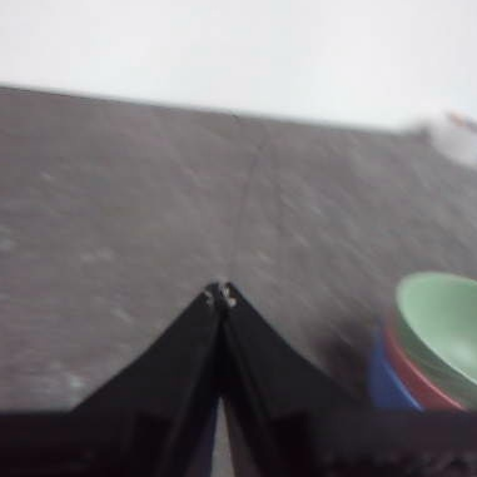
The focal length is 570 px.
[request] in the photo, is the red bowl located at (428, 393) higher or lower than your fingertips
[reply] Lower
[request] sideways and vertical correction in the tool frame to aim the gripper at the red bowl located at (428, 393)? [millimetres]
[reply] 135 mm to the right, 183 mm down
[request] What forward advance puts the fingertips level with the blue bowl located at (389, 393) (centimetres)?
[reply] 20.7 cm
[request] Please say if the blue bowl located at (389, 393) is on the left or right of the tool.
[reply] Right
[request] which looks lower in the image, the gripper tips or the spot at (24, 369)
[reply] The spot at (24, 369)
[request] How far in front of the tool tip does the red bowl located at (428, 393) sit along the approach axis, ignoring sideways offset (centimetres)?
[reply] 18.5 cm
